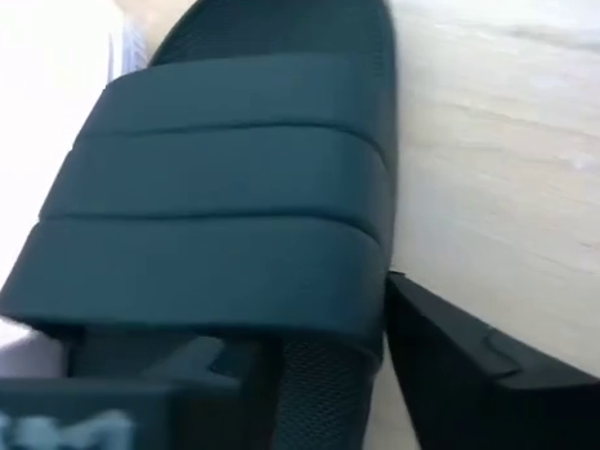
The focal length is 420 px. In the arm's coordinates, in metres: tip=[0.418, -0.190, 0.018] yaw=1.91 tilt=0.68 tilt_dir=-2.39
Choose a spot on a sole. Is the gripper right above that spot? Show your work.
Sole: at (375, 334)
Going straight down, the gripper lands at: (333, 292)
Error right in the image ≈ 0.012 m
Error up in the image ≈ -0.011 m
Image right, in the arm's axes = (cos(yaw), sin(yaw)) = (cos(1.91), sin(1.91)) = (-0.333, 0.943)
Image up, in the arm's axes = (-sin(yaw), cos(yaw)) = (-0.943, -0.333)
Move = error right × image right + error up × image up = 0.012 × (-0.333, 0.943) + (-0.011) × (-0.943, -0.333) = (0.006, 0.015) m
Goal = tip + move = (0.418, -0.190) + (0.006, 0.015) = (0.424, -0.175) m
Distance to move = √(0.006² + 0.015²) = 0.016 m
Lined up (within 0.02 m)? 0.016 < 0.02, so yes
